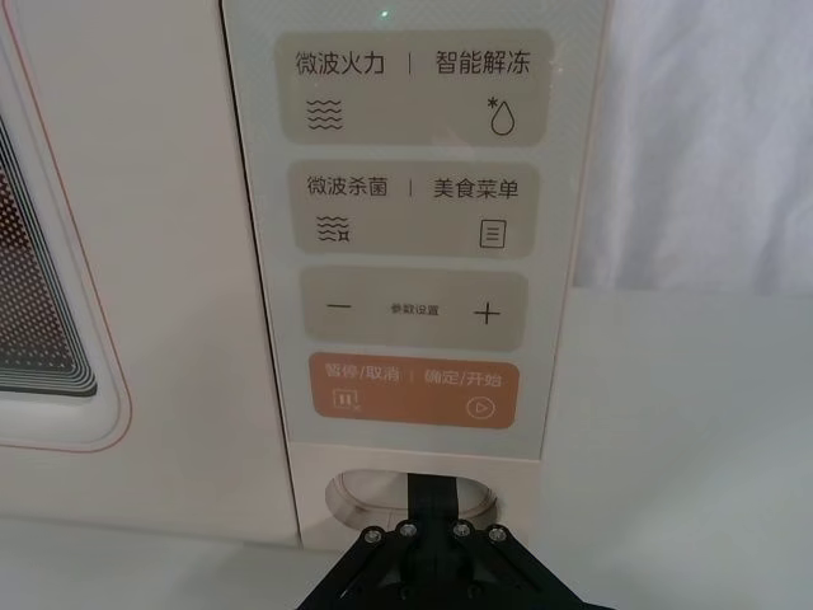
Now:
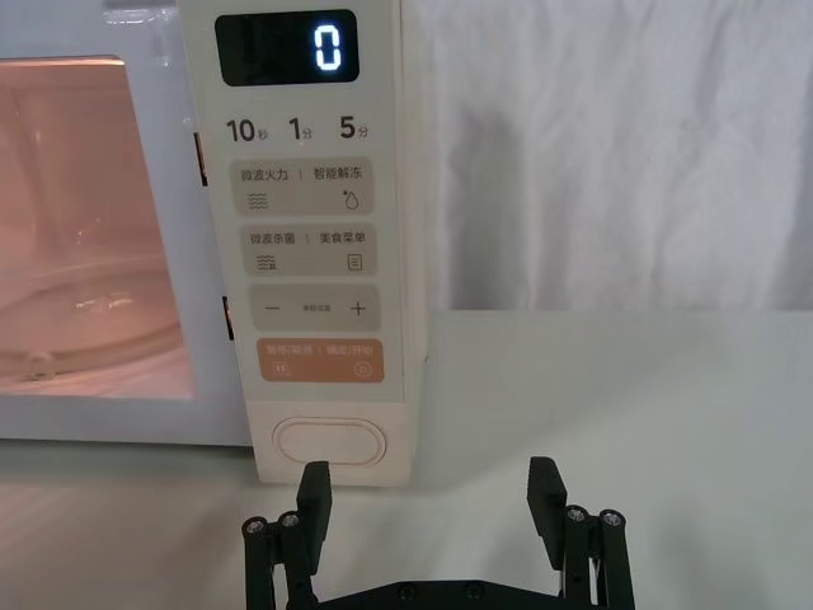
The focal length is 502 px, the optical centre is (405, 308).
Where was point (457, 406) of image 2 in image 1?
[558, 423]
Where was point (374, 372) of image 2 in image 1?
[498, 414]
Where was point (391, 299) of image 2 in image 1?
[548, 300]
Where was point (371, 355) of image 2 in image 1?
[498, 387]
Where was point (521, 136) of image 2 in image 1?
[623, 68]
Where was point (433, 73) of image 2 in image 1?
out of view
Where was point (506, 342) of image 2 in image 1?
[602, 332]
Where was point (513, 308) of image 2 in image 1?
[589, 283]
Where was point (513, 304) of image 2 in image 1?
[589, 278]
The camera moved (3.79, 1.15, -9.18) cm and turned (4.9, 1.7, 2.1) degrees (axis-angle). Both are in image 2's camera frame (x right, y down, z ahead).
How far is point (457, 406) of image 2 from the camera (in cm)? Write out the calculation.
Same point in image 1: (558, 423)
Lens distortion: small
Corrected for the turn = (558, 423) rotated by (-4.9, -1.7, -2.1) degrees = (550, 462)
Shift in x = 550 − 457 = 93 px
Pixels from centre = 550 − 405 = 145 px
Depth = (focal length × move right − pixels from centre × move ahead) ÷ shift = (502 × 3.79 − 145 × (-9.18)) ÷ 93 = (1902.58 − (-1331.1)) ÷ 93 = 3233.68 ÷ 93 = 34.8 cm
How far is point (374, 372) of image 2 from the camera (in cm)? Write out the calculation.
Same point in image 1: (498, 414)
Lens distortion: small
Corrected for the turn = (498, 414) rotated by (-4.9, -1.7, -2.1) degrees = (489, 456)
Shift in x = 489 − 374 = 115 px
Pixels from centre = 489 − 405 = 84 px
Depth = (focal length × move right − pixels from centre × move ahead) ÷ shift = (502 × 3.79 − 84 × (-9.18)) ÷ 115 = (1902.58 − (-771.12)) ÷ 115 = 2673.7 ÷ 115 = 23.2 cm
